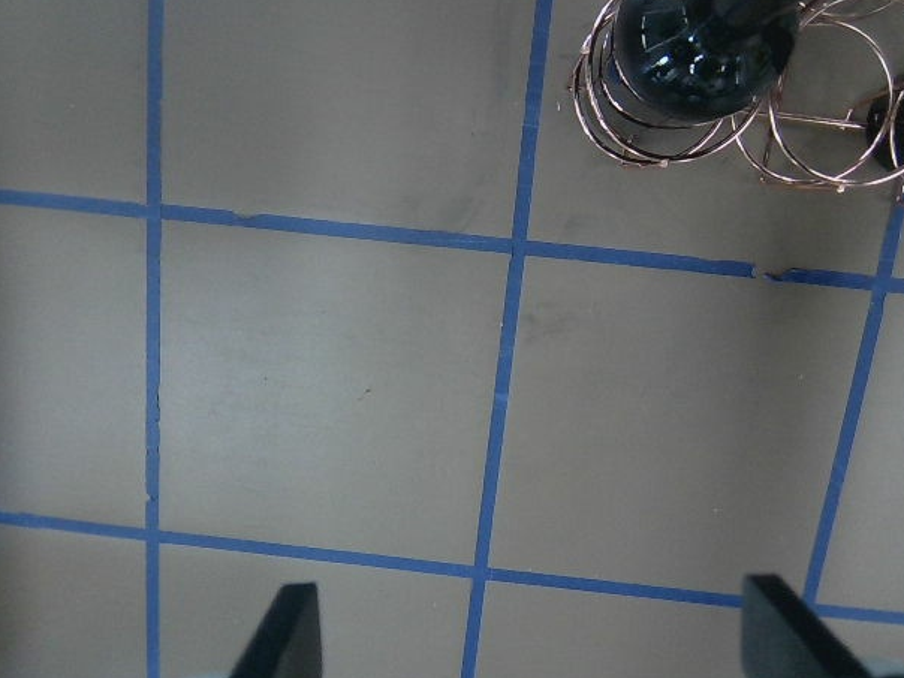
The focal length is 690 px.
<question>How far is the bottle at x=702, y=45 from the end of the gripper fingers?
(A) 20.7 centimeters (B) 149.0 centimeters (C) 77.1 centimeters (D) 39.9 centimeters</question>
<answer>(A)</answer>
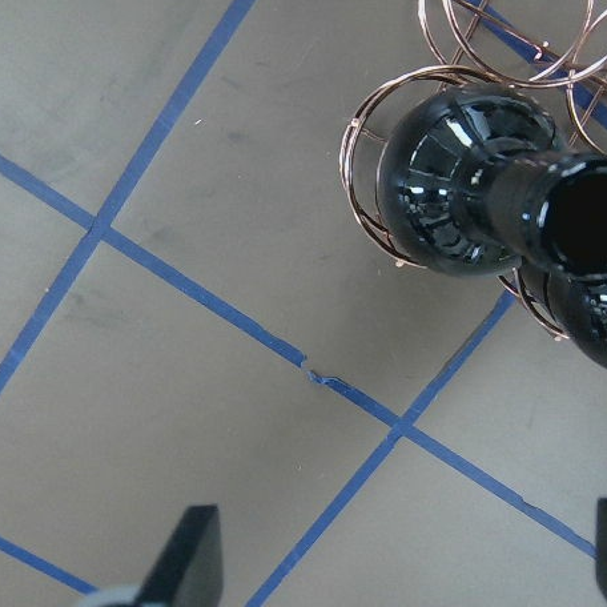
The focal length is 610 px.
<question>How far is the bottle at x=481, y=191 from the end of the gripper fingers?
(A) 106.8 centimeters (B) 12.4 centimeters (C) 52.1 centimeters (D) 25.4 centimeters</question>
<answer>(B)</answer>
